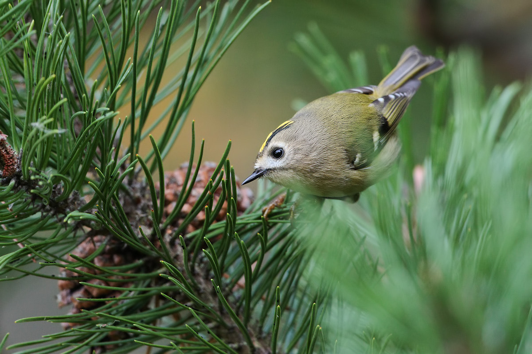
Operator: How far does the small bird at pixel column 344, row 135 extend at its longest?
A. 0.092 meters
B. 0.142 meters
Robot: A
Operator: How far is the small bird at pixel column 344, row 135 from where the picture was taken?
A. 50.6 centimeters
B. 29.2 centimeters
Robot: B
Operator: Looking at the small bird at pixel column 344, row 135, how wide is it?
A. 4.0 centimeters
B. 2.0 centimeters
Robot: A
